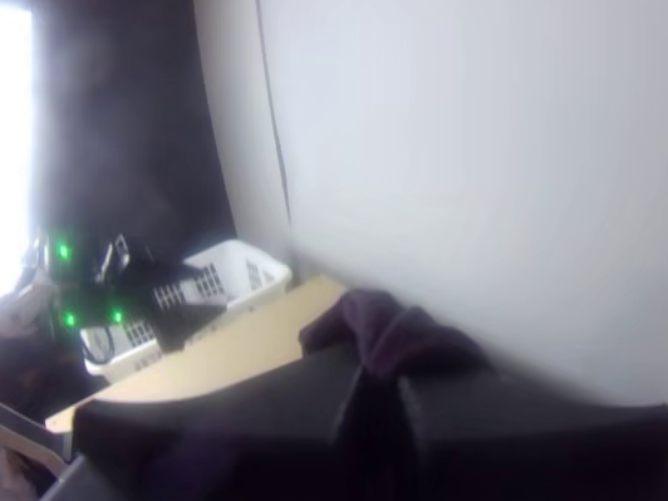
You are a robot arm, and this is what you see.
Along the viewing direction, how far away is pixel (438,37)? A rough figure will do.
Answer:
Relative to the camera, pixel (438,37) sits at a depth of 26 inches.
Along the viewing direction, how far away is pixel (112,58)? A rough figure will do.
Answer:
Relative to the camera, pixel (112,58) sits at a depth of 56 inches.
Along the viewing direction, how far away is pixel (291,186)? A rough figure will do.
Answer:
Relative to the camera, pixel (291,186) sits at a depth of 51 inches.
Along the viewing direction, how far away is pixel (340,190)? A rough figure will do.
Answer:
Relative to the camera, pixel (340,190) sits at a depth of 43 inches.
